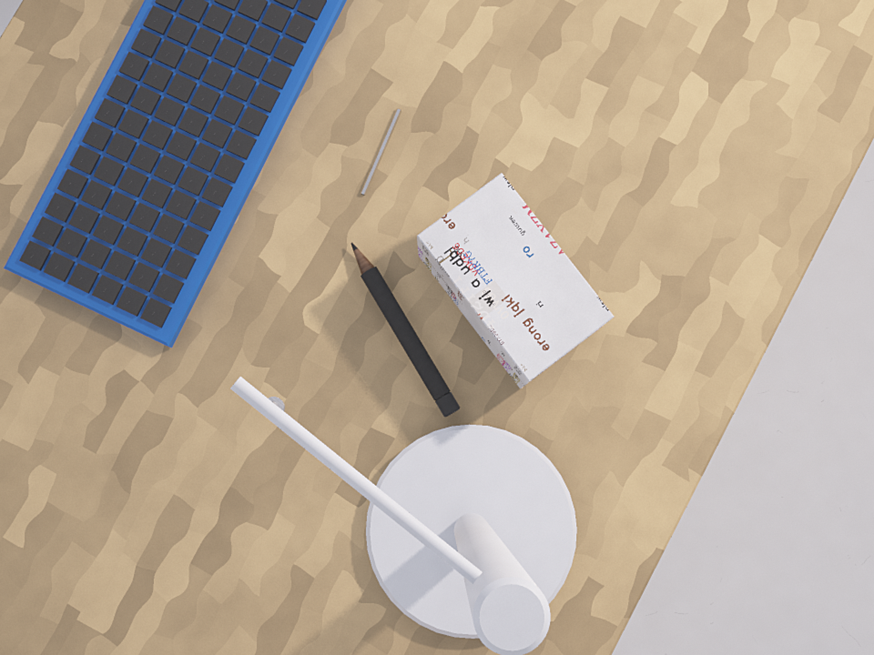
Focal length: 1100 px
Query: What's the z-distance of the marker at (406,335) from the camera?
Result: 0.767 m
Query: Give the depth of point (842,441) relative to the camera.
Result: 1.540 m
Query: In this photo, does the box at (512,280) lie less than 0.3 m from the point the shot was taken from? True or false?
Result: false
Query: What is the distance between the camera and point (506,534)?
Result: 0.750 m
